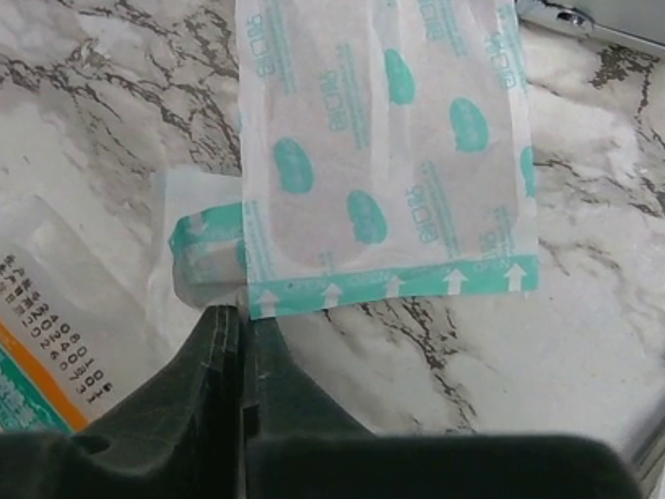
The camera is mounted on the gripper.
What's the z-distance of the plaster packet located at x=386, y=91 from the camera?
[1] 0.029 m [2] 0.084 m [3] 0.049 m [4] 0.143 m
4
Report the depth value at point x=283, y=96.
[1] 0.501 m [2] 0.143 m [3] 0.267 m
2
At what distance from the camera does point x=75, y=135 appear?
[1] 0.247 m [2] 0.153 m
2
